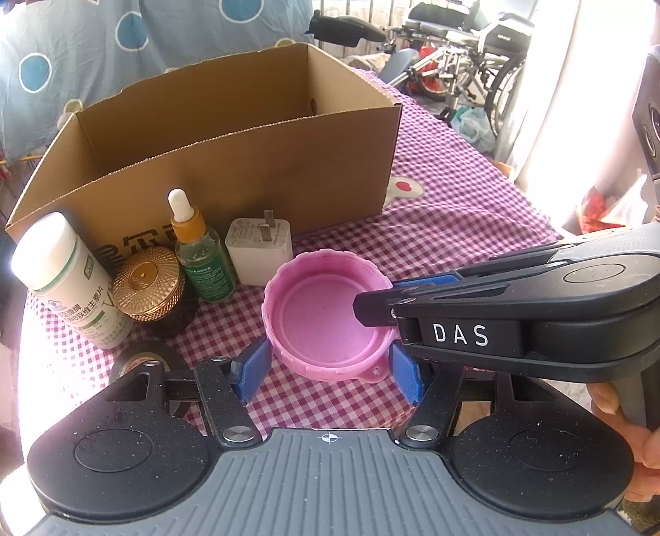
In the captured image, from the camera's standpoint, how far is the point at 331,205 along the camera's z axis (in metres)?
0.241

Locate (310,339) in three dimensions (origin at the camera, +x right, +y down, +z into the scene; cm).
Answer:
(-1.1, 3.4, 15.2)

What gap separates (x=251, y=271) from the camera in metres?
0.213

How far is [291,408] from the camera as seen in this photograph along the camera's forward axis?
0.177 meters

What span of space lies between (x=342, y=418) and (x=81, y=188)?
21.5 cm

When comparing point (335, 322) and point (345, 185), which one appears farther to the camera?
point (345, 185)

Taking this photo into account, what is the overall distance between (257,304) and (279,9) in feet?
4.961

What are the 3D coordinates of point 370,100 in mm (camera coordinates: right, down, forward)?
(31, -135, 216)

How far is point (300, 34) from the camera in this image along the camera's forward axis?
3.905 ft

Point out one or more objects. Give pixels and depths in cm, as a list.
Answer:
- cardboard box (231, 165): 17.6 cm
- white bottle (70, 280): 13.6 cm
- pink lid (326, 316): 15.9 cm

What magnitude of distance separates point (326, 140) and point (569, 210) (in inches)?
42.57

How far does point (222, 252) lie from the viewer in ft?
0.640

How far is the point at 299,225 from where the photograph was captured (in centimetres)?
24.6

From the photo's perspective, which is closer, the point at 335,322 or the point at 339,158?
the point at 335,322

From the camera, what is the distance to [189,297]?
0.203m

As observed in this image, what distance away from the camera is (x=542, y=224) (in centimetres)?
27.5

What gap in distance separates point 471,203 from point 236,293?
0.242m
